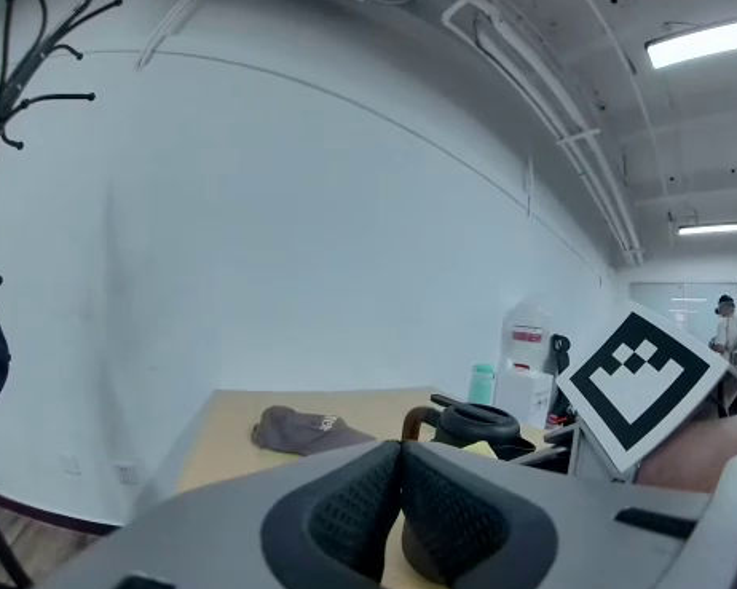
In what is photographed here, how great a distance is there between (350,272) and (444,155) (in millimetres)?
999

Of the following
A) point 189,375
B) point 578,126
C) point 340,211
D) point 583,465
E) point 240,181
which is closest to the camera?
point 583,465

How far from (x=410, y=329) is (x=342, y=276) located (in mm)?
438

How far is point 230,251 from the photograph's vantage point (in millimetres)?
894

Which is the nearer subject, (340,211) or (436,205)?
(340,211)

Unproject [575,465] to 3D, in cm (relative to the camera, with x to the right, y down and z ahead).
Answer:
(9.9, 8.2, 7.5)

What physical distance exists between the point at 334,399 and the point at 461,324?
34.03 inches

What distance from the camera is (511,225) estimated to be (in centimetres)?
164.0

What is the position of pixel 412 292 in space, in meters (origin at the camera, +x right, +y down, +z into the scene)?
(0.223, -0.010, 1.222)

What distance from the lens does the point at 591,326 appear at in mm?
2393

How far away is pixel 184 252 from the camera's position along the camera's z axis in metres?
0.82

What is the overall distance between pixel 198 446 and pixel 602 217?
16.097 feet

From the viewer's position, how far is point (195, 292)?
32.72 inches

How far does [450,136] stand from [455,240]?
74.7cm

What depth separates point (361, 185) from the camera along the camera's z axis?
114.3 cm

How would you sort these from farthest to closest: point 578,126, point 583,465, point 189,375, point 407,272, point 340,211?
point 578,126 → point 407,272 → point 340,211 → point 189,375 → point 583,465

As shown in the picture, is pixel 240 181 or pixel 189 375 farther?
pixel 240 181

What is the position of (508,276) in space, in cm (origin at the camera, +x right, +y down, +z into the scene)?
(100.3, -14.7, 158.2)

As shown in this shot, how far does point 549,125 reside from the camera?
1.48 m

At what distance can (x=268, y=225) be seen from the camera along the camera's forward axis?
96.2 centimetres

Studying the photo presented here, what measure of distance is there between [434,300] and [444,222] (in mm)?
466

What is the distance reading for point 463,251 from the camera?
1.40 metres

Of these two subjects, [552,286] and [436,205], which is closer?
[436,205]
